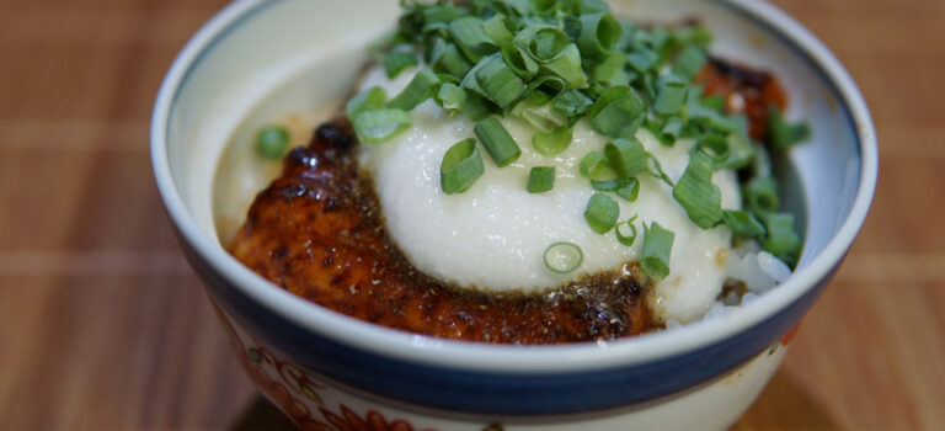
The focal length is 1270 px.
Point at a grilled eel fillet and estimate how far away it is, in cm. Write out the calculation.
Pixel: (391, 293)
Edge pixels: (234, 254), (761, 131)
Size in pixels = sqrt((761 - 234)^2 + (254 - 131)^2) = 541 px
Actual size ≈ 9.3 cm
Depth = focal length * actual size / size in pixels = 1270 * 9.3 / 541 = 21.8 cm
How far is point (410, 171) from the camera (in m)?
0.224
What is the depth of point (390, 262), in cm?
21.9
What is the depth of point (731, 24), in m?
0.279
